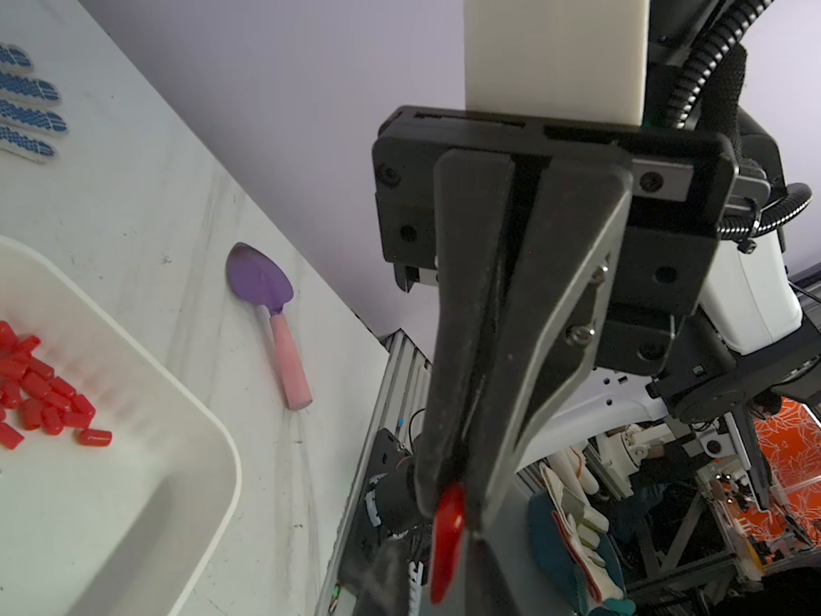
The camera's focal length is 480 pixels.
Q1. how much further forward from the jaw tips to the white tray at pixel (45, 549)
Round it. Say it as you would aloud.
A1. fourteen centimetres

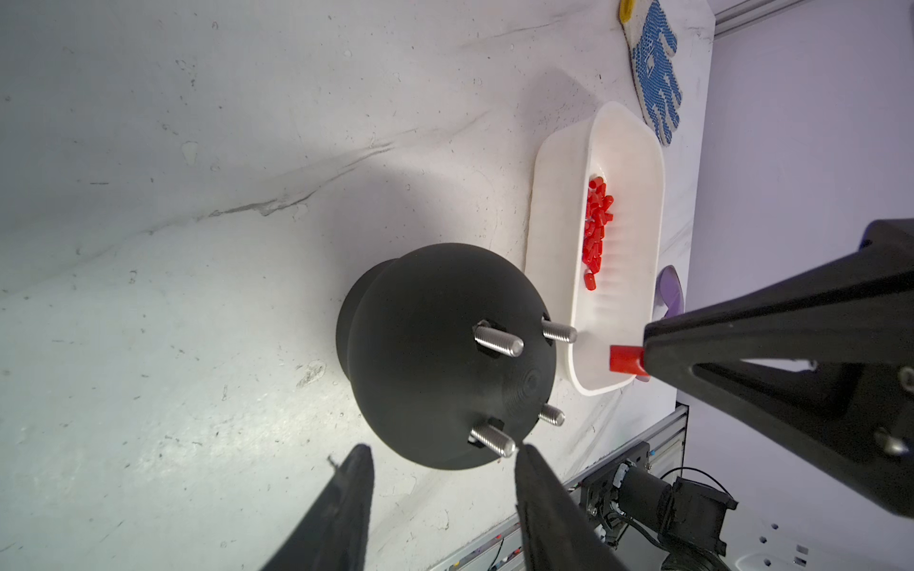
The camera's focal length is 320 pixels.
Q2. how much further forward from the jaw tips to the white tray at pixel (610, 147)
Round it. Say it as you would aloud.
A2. thirty-one centimetres

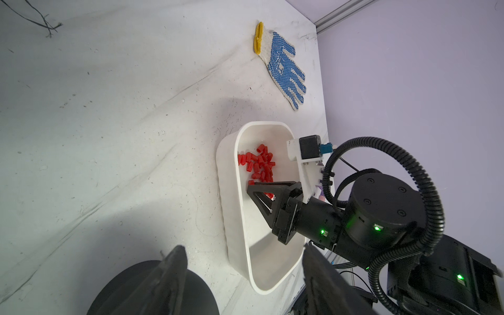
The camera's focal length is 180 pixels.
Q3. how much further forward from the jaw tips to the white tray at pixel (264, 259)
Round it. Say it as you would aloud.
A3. fifteen centimetres

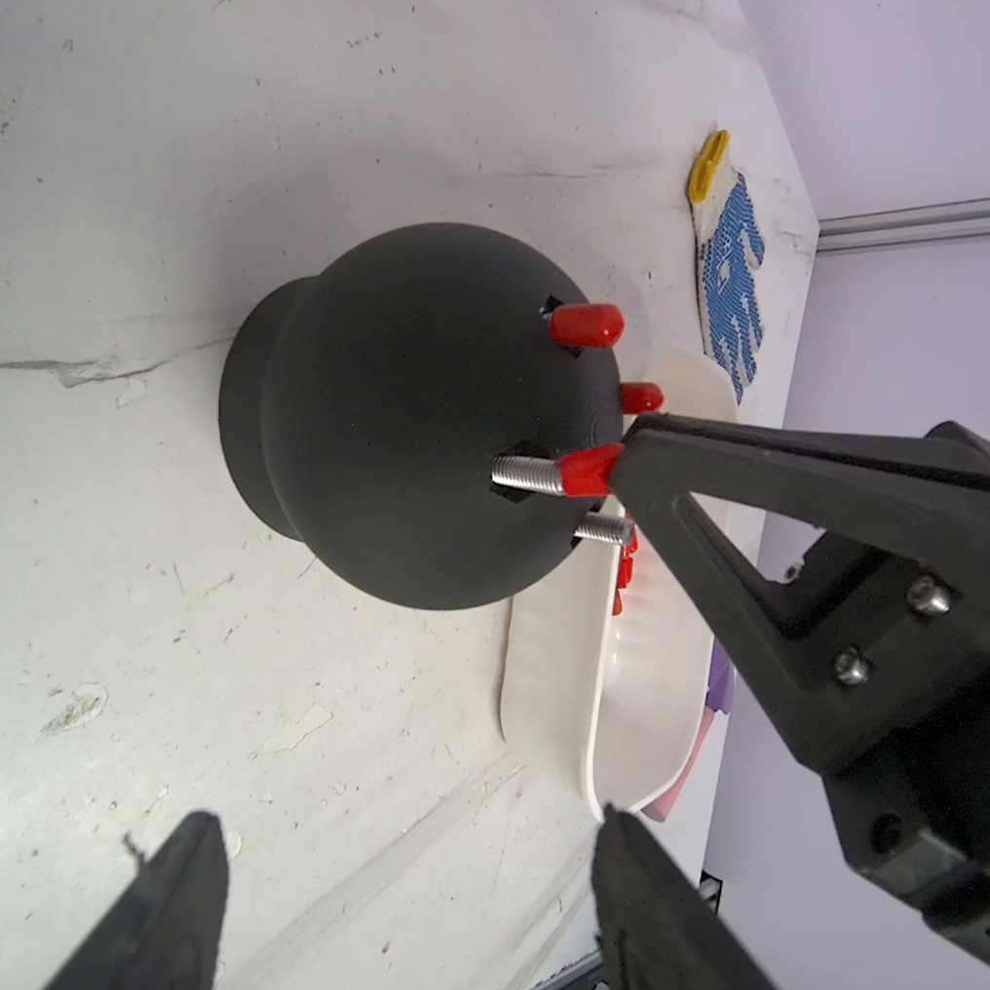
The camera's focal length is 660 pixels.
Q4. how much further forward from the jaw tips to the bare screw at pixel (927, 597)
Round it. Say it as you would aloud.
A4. four centimetres

